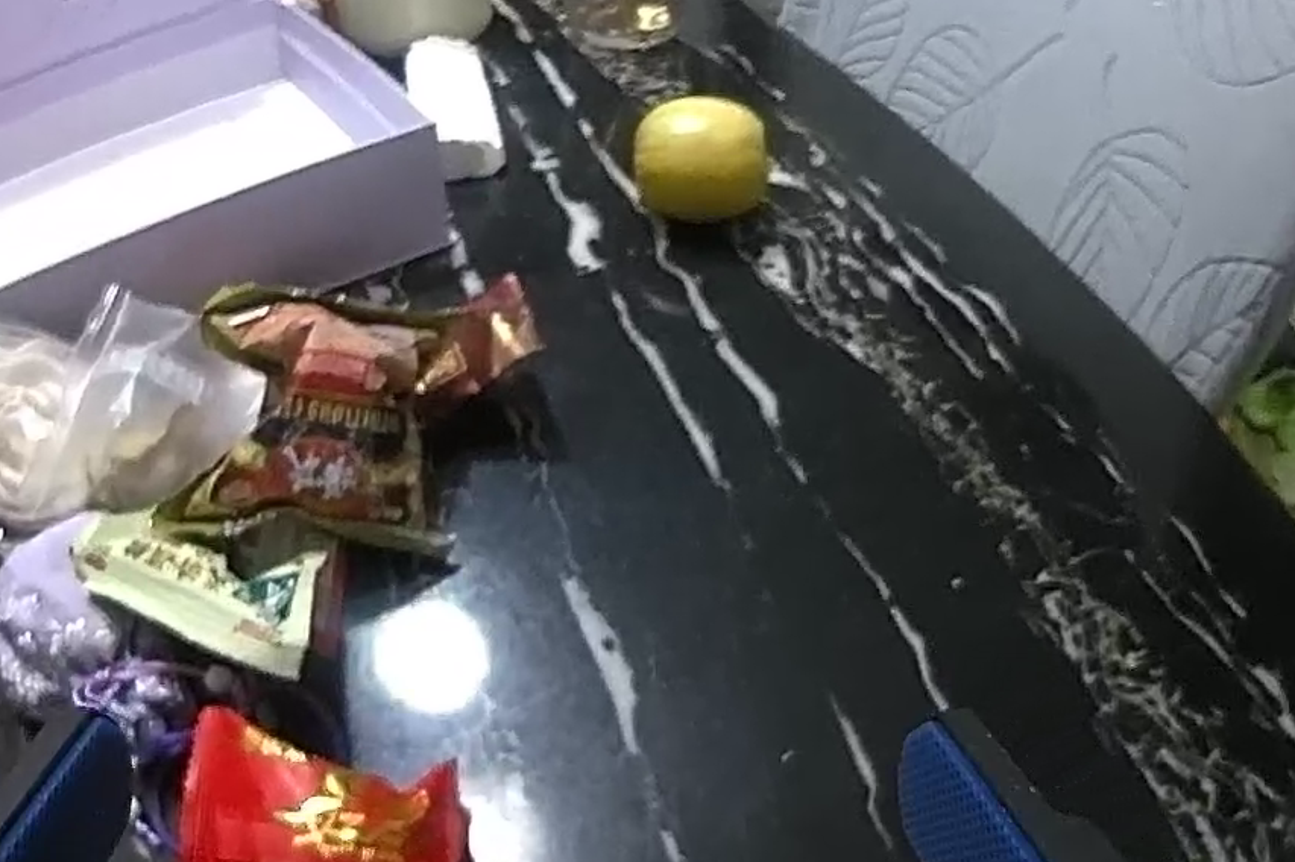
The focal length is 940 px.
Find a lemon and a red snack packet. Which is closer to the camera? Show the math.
Lemon: pixel (700, 158), depth: about 35.8 cm
Red snack packet: pixel (371, 858), depth: about 18.6 cm
Compare the depths: 18.6 < 35.8
Closer to the camera: red snack packet
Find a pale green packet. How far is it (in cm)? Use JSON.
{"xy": [176, 583], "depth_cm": 22.0}
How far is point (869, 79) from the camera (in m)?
0.541
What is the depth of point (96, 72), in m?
0.458
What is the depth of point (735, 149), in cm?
35.7
